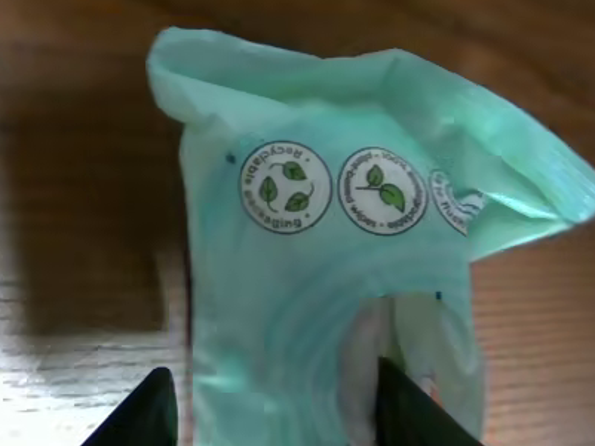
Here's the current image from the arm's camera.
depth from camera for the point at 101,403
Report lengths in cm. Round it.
Depth: 11cm.
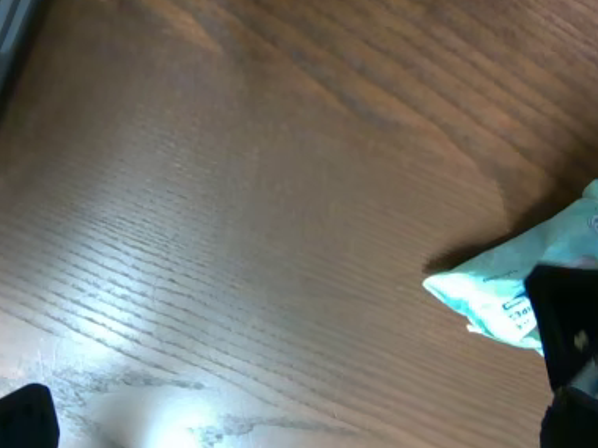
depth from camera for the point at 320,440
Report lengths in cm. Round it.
Depth: 33cm.
